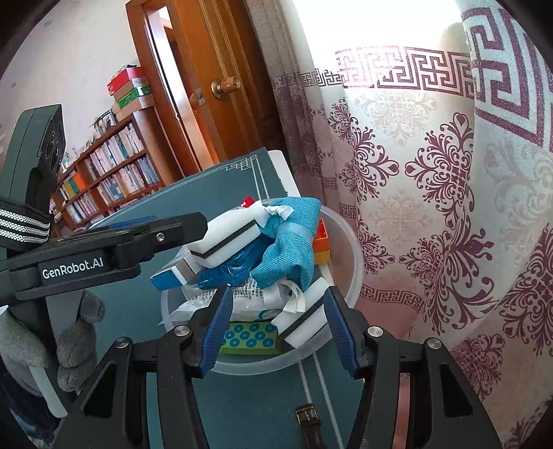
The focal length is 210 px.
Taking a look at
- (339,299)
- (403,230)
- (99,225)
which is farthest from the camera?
(99,225)

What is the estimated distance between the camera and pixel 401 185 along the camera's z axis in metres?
0.23

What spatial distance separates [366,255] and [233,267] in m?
0.25

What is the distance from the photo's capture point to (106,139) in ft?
3.41

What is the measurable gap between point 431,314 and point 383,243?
19.3 centimetres

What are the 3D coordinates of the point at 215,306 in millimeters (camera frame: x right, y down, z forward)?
(-30, 35, 95)

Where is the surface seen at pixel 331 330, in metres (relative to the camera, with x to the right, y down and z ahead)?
(0.028, 0.049, 0.097)

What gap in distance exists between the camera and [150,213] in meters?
0.47

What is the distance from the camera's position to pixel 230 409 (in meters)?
0.14

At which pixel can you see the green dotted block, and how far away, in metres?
(252, 340), 0.169 metres

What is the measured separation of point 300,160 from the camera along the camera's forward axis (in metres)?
0.87

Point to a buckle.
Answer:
(309, 421)

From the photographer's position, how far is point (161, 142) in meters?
1.18

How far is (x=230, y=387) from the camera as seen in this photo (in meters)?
0.15

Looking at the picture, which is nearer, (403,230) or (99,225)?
(403,230)

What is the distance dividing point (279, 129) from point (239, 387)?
1.01 m

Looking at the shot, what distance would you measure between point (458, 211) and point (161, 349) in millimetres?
303

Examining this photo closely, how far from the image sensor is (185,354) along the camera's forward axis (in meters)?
0.07

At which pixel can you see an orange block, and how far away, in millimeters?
(320, 242), 206 millimeters

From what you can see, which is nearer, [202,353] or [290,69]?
[202,353]
